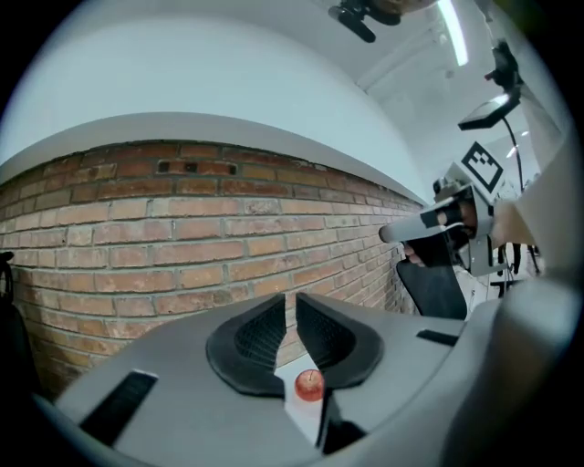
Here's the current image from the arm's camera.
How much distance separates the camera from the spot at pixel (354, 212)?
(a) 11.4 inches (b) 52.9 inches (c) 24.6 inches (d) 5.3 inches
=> (c) 24.6 inches
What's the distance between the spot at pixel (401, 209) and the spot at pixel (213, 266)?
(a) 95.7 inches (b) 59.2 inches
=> (b) 59.2 inches
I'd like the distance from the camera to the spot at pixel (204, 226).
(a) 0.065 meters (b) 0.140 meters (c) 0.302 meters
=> (c) 0.302 meters
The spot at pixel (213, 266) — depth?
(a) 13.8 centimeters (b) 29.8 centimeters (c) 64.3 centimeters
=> (b) 29.8 centimeters
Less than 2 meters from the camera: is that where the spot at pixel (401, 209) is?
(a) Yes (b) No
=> (a) Yes
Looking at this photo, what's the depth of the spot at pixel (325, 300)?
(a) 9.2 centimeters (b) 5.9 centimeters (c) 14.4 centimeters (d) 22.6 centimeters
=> (a) 9.2 centimeters
